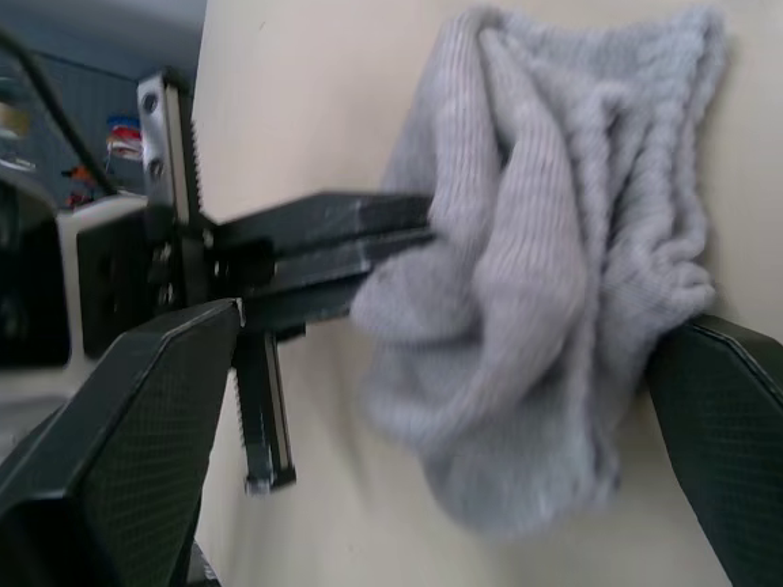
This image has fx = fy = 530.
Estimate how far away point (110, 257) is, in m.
0.135
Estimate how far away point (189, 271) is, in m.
0.131
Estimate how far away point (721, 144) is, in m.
0.089
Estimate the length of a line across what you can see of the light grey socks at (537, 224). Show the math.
True size ≈ 9.1 cm
Edges: (520, 535), (549, 28)
Size in the image = √((549 − 520)² + (535 − 28)²) = 508 px
